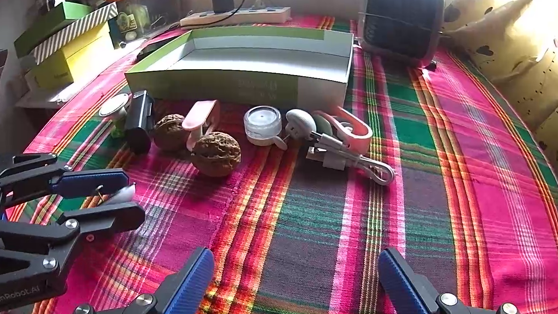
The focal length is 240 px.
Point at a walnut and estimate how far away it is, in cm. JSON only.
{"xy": [216, 155], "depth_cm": 14.0}
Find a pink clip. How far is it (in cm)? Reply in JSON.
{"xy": [357, 139], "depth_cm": 15.6}
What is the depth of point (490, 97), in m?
0.27
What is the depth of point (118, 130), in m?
0.18
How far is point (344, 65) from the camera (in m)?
0.27
